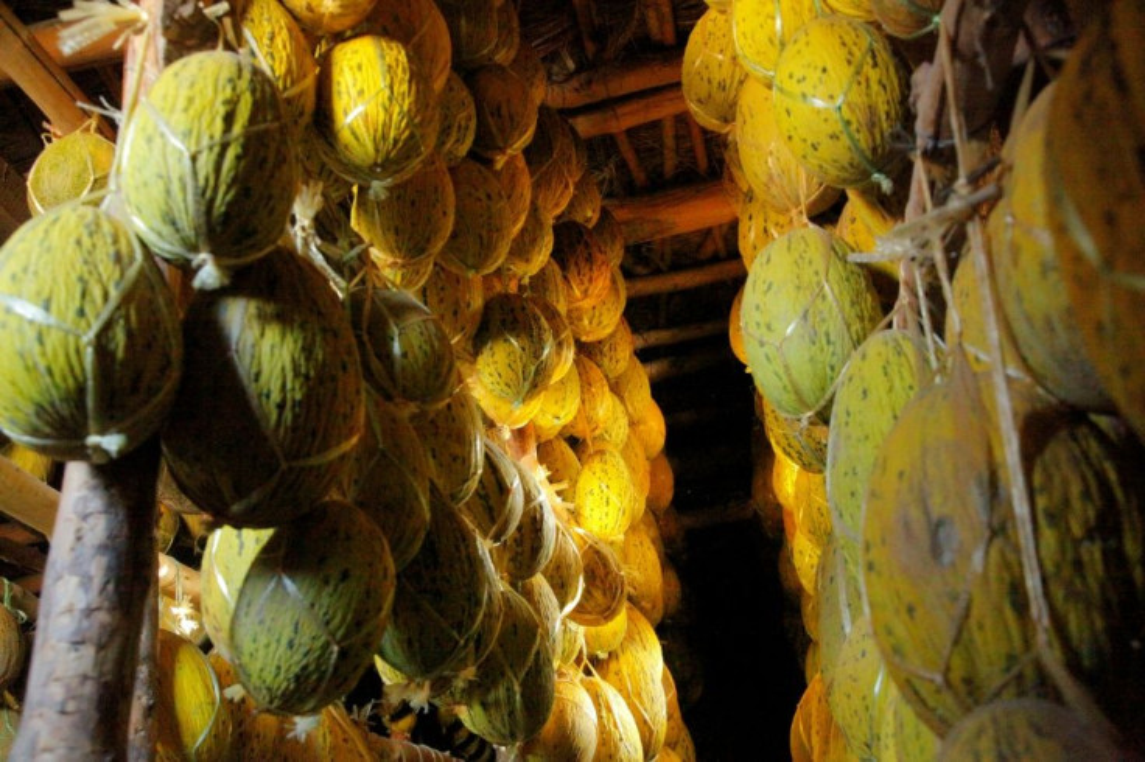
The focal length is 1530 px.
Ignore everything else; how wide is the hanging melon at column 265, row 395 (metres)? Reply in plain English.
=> From the image, the width of the hanging melon at column 265, row 395 is estimated at 0.19 metres.
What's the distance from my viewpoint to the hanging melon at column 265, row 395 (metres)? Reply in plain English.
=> From the lens, the hanging melon at column 265, row 395 is about 1.58 metres away.
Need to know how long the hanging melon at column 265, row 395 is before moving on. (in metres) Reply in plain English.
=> The maximum extent of the hanging melon at column 265, row 395 is roughly 0.29 metres.
